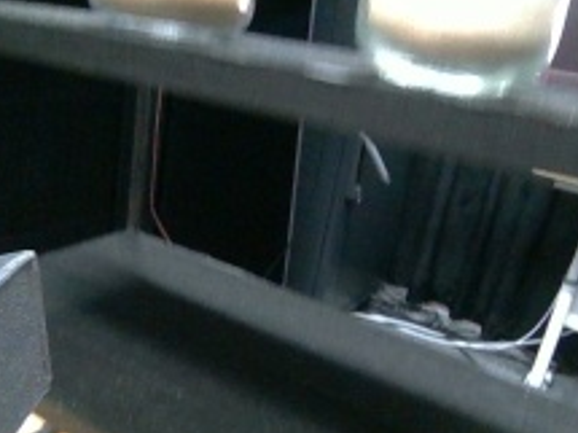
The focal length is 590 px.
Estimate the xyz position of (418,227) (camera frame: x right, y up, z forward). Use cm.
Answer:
(46.3, -4.0, 212.2)

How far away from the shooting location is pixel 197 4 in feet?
0.699

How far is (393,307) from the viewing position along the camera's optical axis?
215.4 centimetres

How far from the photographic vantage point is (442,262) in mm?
2088

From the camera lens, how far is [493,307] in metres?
1.995

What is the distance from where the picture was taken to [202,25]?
0.720 ft

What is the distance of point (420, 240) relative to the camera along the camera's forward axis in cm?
212.3

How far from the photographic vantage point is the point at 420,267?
2.134 m

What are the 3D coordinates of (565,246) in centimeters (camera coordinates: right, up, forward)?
(85.9, -9.3, 183.3)

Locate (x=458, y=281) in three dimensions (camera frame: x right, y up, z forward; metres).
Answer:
(0.594, -0.228, 2.068)

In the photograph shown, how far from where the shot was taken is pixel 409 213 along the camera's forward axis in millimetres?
2136

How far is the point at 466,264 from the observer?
2.045 metres
